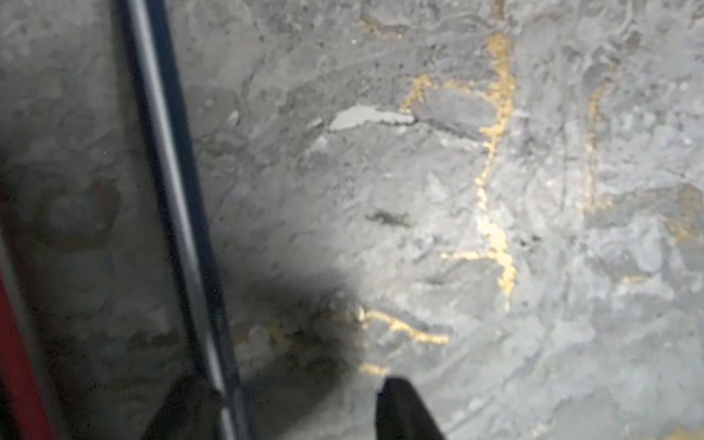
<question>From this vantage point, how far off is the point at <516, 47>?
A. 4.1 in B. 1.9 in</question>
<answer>A</answer>
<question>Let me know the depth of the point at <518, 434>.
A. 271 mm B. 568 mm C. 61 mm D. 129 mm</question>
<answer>D</answer>
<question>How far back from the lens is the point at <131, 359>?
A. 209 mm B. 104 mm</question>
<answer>B</answer>
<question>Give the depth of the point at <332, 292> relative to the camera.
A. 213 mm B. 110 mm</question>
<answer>B</answer>
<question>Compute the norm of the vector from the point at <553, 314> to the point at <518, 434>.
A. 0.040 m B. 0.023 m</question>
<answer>B</answer>
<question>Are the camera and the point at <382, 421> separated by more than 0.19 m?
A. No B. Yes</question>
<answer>A</answer>
